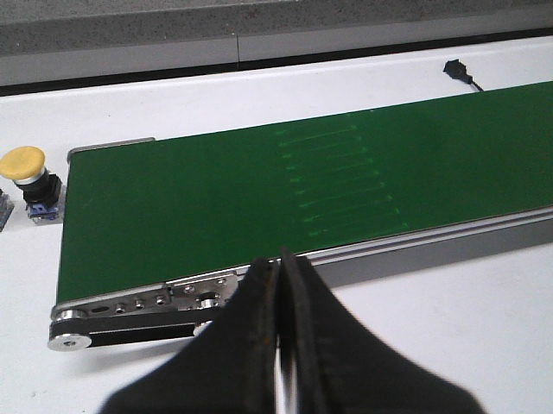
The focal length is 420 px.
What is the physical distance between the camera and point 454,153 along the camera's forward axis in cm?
39.3

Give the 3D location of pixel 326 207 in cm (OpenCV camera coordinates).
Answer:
(4.1, 1.6, 35.4)

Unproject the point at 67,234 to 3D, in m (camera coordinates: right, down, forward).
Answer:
(-0.166, 0.037, 0.339)

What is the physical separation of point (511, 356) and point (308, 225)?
0.197 m

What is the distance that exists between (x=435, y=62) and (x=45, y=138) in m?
0.515

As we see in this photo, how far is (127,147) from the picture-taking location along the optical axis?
39.6cm

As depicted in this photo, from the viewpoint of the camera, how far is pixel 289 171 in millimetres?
380

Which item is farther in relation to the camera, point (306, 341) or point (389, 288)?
point (389, 288)

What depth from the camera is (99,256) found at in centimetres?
32.5

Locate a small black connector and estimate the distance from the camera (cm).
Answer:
(455, 70), 56.8 cm

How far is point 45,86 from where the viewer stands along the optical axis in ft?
1.808

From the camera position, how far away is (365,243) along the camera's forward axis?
13.20 inches

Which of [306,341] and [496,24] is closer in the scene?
[306,341]

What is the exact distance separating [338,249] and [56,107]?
1.331ft

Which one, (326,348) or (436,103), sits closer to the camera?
(326,348)

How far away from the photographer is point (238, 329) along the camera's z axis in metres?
0.079

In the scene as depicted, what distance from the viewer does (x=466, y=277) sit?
390 millimetres

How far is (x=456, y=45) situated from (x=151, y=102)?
445 mm
